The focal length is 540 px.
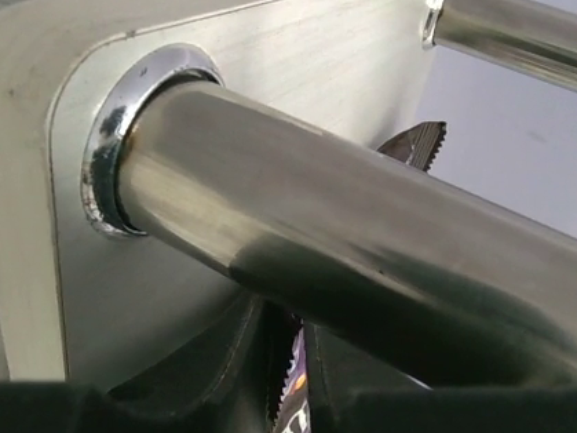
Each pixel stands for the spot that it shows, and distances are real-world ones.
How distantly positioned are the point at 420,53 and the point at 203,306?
0.441 ft

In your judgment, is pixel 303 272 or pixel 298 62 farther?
pixel 298 62

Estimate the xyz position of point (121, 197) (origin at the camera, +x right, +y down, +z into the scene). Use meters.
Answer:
(-0.022, -0.002, 0.073)

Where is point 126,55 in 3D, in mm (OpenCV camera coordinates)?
(-20, -19, 66)

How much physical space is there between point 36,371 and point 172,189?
44mm

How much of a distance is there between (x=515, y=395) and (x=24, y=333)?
7.6 cm

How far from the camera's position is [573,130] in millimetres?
316

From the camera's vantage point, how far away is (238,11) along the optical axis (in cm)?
8.3

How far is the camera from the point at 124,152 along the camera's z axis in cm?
7.0

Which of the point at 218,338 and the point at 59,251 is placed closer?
the point at 59,251

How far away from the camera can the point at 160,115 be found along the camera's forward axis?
0.230 ft

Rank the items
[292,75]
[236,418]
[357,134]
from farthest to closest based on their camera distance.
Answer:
[357,134] → [292,75] → [236,418]

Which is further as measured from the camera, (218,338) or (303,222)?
(218,338)

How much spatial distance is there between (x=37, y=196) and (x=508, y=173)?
1.090ft

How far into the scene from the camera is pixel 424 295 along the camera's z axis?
0.060 metres

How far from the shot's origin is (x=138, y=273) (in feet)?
0.299

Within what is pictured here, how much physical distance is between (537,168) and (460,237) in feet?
1.027

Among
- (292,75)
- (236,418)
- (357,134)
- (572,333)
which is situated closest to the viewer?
(572,333)

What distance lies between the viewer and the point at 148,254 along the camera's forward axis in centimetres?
9.1

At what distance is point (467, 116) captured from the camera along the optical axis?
342mm

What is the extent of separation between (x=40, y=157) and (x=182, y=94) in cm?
2.0

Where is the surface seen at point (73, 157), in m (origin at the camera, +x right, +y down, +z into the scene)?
(-0.026, -0.007, 0.066)

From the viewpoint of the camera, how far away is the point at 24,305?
80 millimetres
